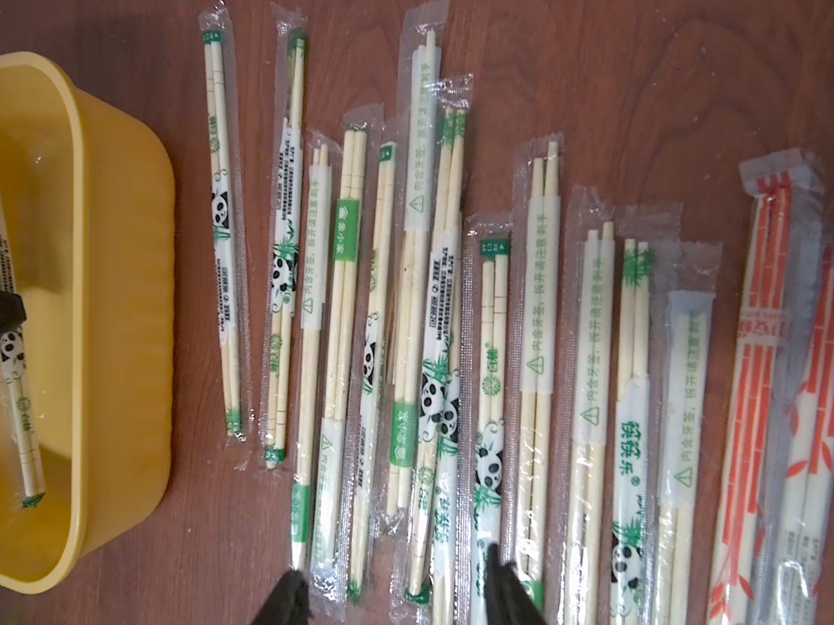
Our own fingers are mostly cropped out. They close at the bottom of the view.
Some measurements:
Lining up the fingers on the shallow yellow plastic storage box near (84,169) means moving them 14.0 cm to the left and 5.6 cm up.
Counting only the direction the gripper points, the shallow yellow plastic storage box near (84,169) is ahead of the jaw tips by 14.7 cm.
